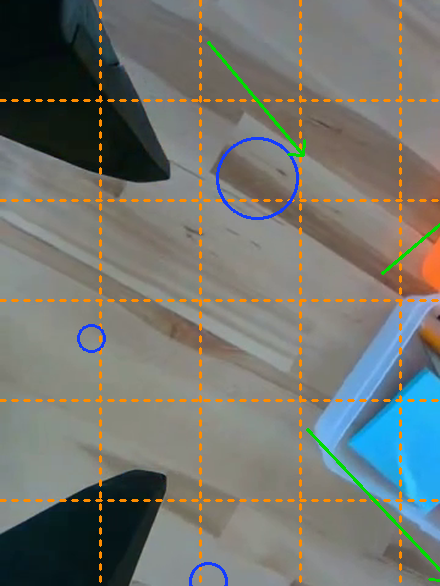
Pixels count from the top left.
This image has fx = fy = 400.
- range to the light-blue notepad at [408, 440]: 273 mm
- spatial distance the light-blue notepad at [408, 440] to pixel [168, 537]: 182 mm
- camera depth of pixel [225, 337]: 265 mm
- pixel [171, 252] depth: 253 mm
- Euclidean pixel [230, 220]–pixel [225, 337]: 77 mm
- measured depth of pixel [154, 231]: 250 mm
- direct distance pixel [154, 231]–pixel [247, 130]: 88 mm
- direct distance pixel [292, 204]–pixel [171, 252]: 86 mm
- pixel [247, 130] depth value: 254 mm
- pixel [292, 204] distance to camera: 264 mm
